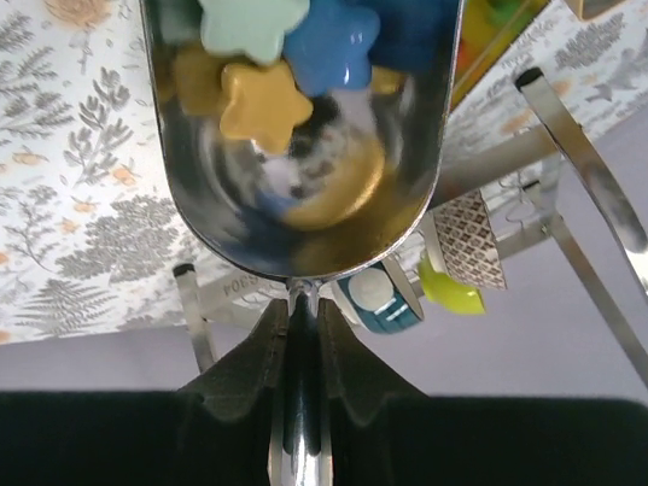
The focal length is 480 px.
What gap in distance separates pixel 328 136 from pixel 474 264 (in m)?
0.342

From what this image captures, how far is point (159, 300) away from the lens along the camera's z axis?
0.561m

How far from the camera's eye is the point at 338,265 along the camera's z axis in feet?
0.366

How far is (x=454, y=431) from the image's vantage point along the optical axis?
0.032 metres

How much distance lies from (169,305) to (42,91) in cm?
36.9

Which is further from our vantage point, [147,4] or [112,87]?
[112,87]

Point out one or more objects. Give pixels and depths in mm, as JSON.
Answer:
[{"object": "metal scoop", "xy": [326, 230], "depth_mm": 117}]

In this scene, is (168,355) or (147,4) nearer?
(147,4)

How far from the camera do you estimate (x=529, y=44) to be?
14.63 inches

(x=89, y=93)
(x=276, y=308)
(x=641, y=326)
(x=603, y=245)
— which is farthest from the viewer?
(x=603, y=245)

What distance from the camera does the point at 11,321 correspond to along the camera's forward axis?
0.475 m

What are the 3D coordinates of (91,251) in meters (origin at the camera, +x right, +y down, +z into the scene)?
(-0.206, 0.007, 0.411)

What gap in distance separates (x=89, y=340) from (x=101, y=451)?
0.659 m

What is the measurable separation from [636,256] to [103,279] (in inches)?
18.31

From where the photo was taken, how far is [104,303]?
0.514 meters

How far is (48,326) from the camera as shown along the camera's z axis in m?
0.517

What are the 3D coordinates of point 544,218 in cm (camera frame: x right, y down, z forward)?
(28.7, -3.1, 62.2)

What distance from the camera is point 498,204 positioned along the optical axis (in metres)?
0.671
